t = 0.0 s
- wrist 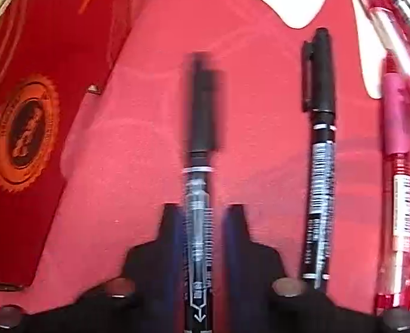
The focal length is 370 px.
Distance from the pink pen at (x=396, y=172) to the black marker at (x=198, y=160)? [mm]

77 millimeters

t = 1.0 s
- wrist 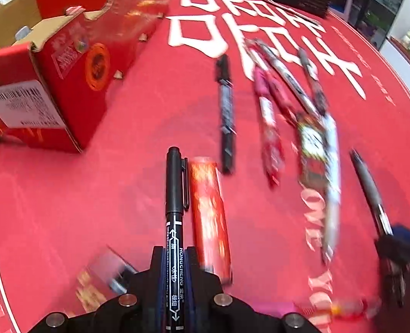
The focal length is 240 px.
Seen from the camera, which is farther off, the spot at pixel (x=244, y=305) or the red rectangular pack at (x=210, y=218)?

the red rectangular pack at (x=210, y=218)

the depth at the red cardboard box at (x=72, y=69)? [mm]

112 millimeters

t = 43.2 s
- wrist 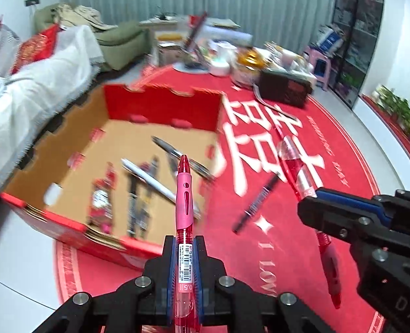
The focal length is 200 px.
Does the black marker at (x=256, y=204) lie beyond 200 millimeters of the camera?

yes

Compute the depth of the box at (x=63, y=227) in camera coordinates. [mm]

149 millimeters

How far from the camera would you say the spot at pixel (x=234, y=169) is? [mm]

336 millimeters

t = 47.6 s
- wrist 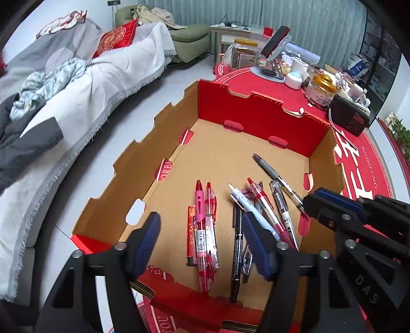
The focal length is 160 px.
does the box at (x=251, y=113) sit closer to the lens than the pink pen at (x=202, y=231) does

no

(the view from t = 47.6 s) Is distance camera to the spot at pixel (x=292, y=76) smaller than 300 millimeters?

no

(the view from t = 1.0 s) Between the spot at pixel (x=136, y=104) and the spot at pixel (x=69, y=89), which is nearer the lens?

the spot at pixel (x=69, y=89)

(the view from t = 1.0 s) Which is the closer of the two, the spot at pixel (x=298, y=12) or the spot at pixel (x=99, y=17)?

the spot at pixel (x=99, y=17)

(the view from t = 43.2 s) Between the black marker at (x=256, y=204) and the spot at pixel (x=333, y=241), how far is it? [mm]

145 millimeters

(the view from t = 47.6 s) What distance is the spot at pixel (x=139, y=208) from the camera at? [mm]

205 millimeters

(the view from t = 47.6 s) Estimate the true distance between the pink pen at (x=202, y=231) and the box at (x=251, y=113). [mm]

205 millimeters

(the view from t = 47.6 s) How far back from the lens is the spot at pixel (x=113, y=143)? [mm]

869 millimeters

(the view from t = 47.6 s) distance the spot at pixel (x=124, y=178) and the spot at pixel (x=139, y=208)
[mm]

59 millimeters

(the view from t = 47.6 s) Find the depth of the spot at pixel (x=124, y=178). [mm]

165 millimeters

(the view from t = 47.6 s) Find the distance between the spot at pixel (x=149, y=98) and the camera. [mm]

1128 millimeters

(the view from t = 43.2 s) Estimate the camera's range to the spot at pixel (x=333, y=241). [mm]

257 millimeters

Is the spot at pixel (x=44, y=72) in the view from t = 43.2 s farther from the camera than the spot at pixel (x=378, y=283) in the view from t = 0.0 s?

yes

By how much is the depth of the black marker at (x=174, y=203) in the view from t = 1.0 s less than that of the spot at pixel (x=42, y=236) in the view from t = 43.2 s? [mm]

460 millimeters

